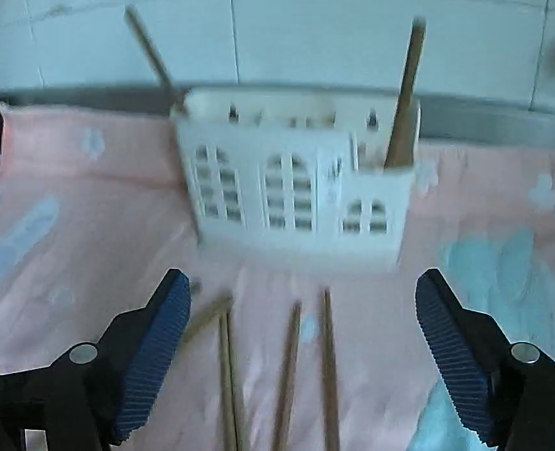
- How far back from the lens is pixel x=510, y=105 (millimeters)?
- 354 mm
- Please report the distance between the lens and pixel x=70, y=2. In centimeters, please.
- 40.8 cm
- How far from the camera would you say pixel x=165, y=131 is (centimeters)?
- 44.1 cm
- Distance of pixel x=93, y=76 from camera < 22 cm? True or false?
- false
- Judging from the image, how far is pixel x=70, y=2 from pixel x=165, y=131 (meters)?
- 0.229 m
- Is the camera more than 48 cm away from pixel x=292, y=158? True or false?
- false
